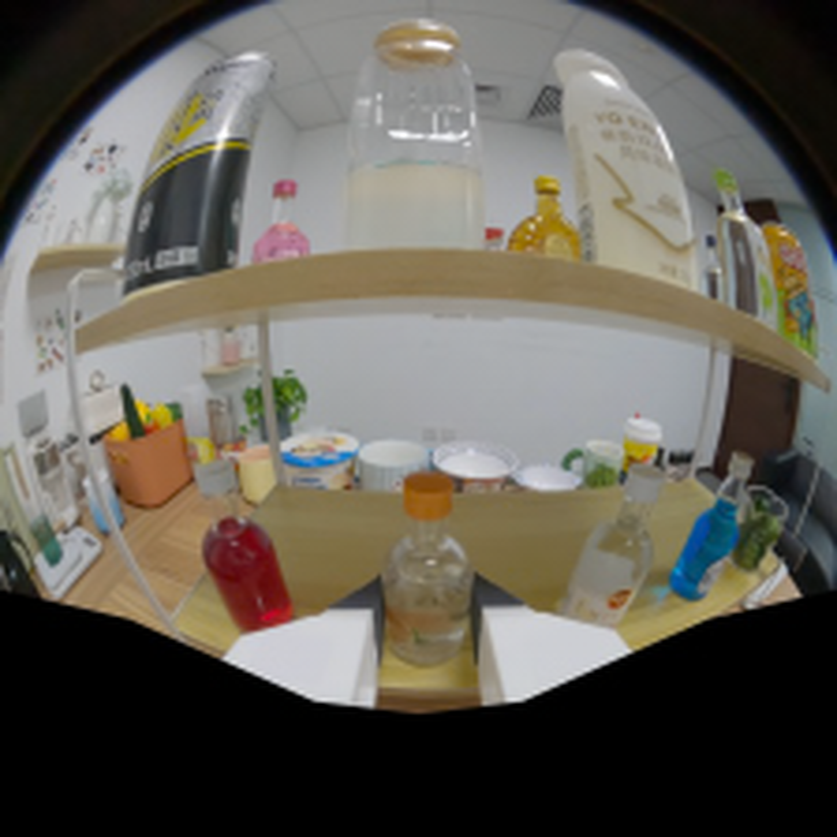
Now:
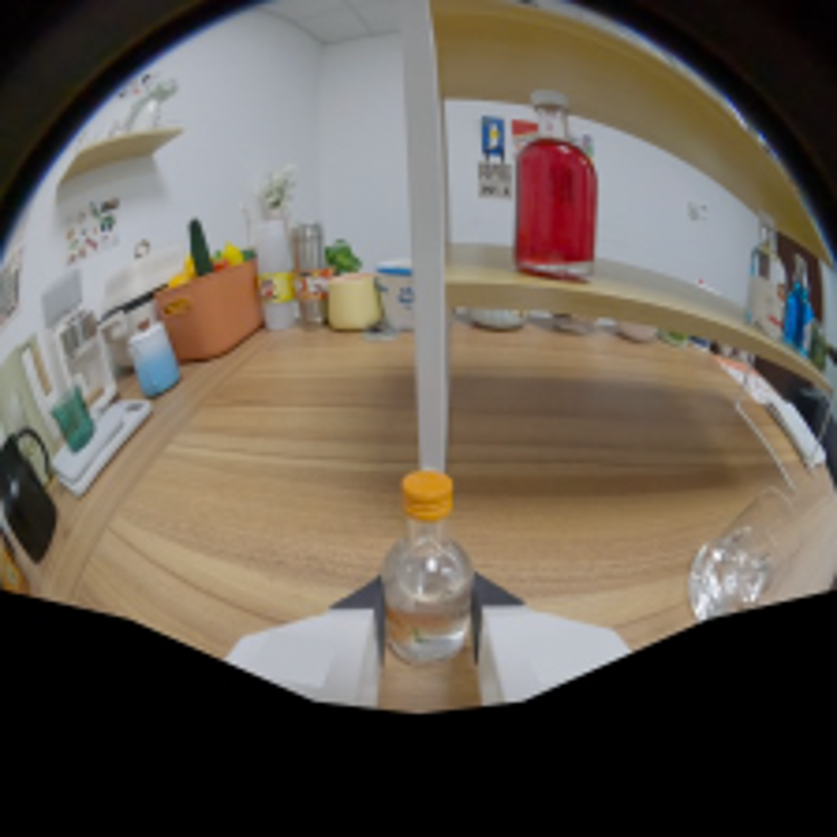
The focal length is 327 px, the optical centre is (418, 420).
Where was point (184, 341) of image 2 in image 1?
[127, 488]
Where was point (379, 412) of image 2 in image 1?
hidden
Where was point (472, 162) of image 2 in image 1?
hidden
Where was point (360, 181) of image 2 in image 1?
hidden
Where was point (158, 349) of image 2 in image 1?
[105, 497]
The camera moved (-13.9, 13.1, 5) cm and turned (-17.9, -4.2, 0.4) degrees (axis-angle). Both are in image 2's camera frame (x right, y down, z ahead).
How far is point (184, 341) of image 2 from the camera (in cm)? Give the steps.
In image 1: (127, 488)
Lens distortion: too large to triangulate
Depth ≈ 46.2 cm
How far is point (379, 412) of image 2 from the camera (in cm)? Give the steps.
In image 1: hidden, so can't triangulate
Depth ≈ 33.0 cm
